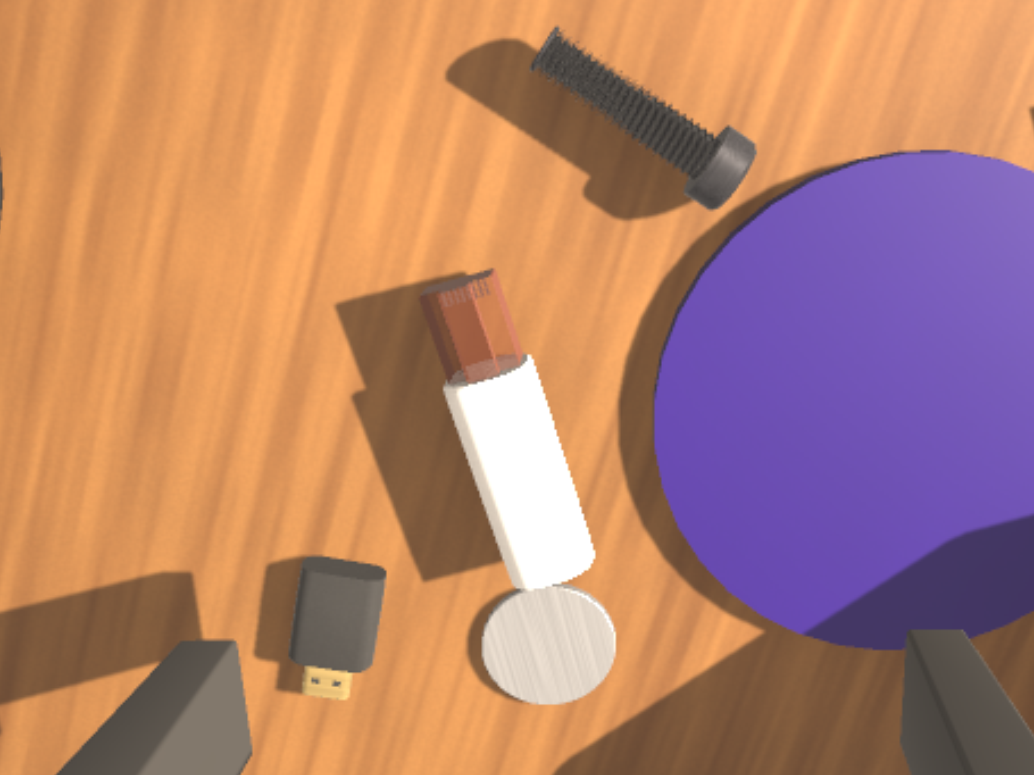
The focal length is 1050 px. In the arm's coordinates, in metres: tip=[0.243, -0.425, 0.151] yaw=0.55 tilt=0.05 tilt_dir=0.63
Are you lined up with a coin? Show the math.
Coin: pixel (548, 644)
Spot straight below the gripper: (582, 457)
Offset right in the image ≈ -0.008 m
Offset up in the image ≈ -0.035 m
Image right, in the arm's axes = (cos(yaw), sin(yaw)) = (cos(0.55), sin(0.55)) = (0.853, 0.523)
Image up, in the arm's axes = (-sin(yaw), cos(yaw)) = (-0.523, 0.853)
Move = offset right · image right + offset up · image up = -0.008 · (0.853, 0.523) + (-0.035) · (-0.523, 0.853) = (0.011, -0.034) m
New position = tip + move = (0.243, -0.425) + (0.011, -0.034) = (0.254, -0.459) m
Distance to move = √(0.011² + (-0.034)²) = 0.036 m
Lined up (within 0.02 m)? 0.036 ≥ 0.02, so no
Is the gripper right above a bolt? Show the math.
Bolt: pixel (653, 121)
Spot straight below the gripper: (582, 457)
Offset right in the image ≈ 0.013 m
Offset up in the image ≈ 0.056 m
Image right, in the arm's axes = (cos(yaw), sin(yaw)) = (cos(0.55), sin(0.55)) = (0.853, 0.523)
Image up, in the arm's axes = (-sin(yaw), cos(yaw)) = (-0.523, 0.853)
Move = offset right · image right + offset up · image up = 0.013 · (0.853, 0.523) + 0.056 · (-0.523, 0.853) = (-0.018, 0.055) m
New position = tip + move = (0.243, -0.425) + (-0.018, 0.055) = (0.225, -0.370) m
Distance to move = √((-0.018)² + 0.055²) = 0.058 m
Lined up (within 0.02 m)? 0.058 ≥ 0.02, so no
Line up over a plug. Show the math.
Plug: pixel (507, 432)
Spot straight below the gripper: (582, 457)
Offset right in the image ≈ -0.010 m
Offset up in the image ≈ 0.010 m
Image right, in the arm's axes = (cos(yaw), sin(yaw)) = (cos(0.55), sin(0.55)) = (0.853, 0.523)
Image up, in the arm's axes = (-sin(yaw), cos(yaw)) = (-0.523, 0.853)
Move = offset right · image right + offset up · image up = -0.010 · (0.853, 0.523) + 0.010 · (-0.523, 0.853) = (-0.014, 0.003) m
New position = tip + move = (0.243, -0.425) + (-0.014, 0.003) = (0.229, -0.422) m
Distance to move = √((-0.014)² + 0.003²) = 0.014 m
Already lined up (within 0.02 m)? 0.014 < 0.02, so yes
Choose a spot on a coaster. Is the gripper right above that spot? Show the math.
Coaster: pixel (912, 398)
Spot straight below the gripper: (582, 457)
Offset right in the image ≈ 0.056 m
Offset up in the image ≈ 0.009 m
Image right, in the arm's axes = (cos(yaw), sin(yaw)) = (cos(0.55), sin(0.55)) = (0.853, 0.523)
Image up, in the arm's axes = (-sin(yaw), cos(yaw)) = (-0.523, 0.853)
Move = offset right · image right + offset up · image up = 0.056 · (0.853, 0.523) + 0.009 · (-0.523, 0.853) = (0.043, 0.037) m
New position = tip + move = (0.243, -0.425) + (0.043, 0.037) = (0.286, -0.388) m
Distance to move = √(0.043² + 0.037²) = 0.057 m
Lined up (within 0.02 m)? 0.057 ≥ 0.02, so no
